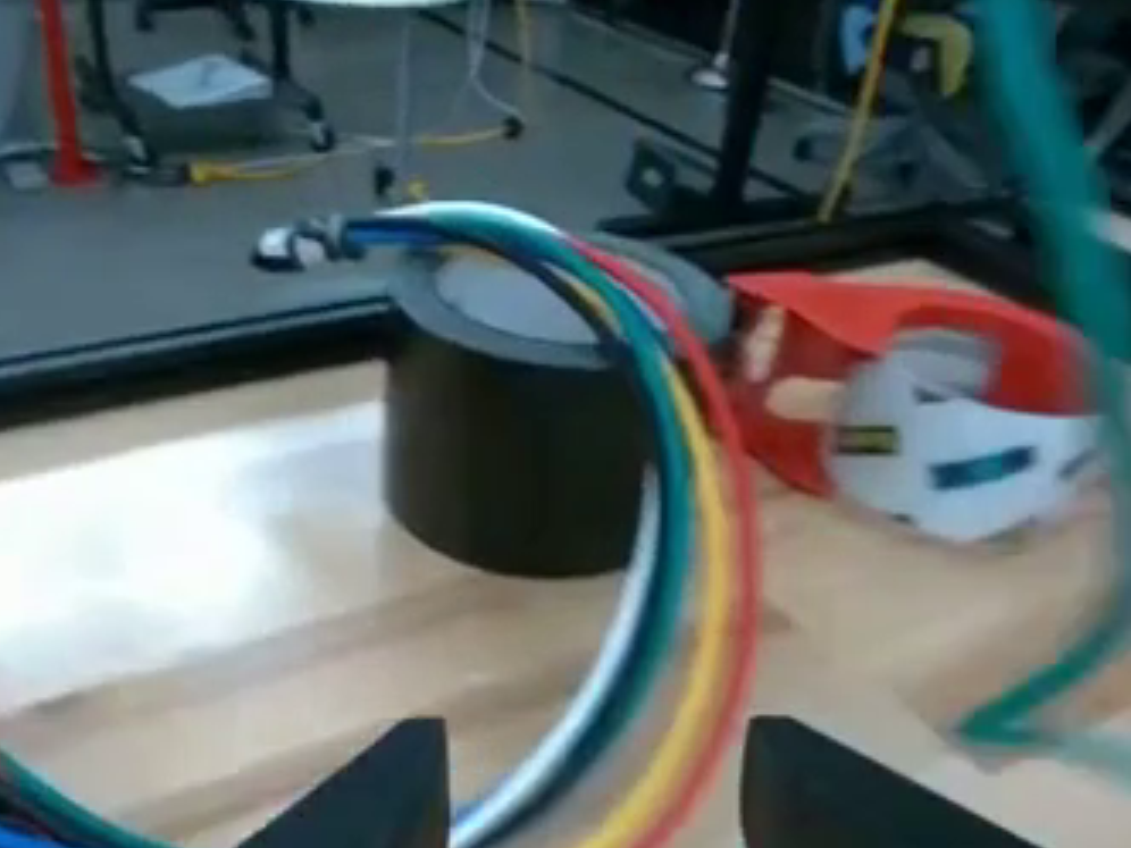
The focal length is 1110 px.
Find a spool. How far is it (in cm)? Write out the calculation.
Pixel: (512, 430)
Edges: (508, 572), (527, 276)
Apparent size = sqrt((527 - 508)^2 + (572 - 276)^2) = 297 px
True size ≈ 8.8 cm
Depth = focal length * true size / apparent size = 1110 * 8.8 / 297 = 32.9 cm
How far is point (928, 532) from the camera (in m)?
0.36
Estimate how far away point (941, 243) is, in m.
0.57
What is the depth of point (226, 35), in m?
3.82
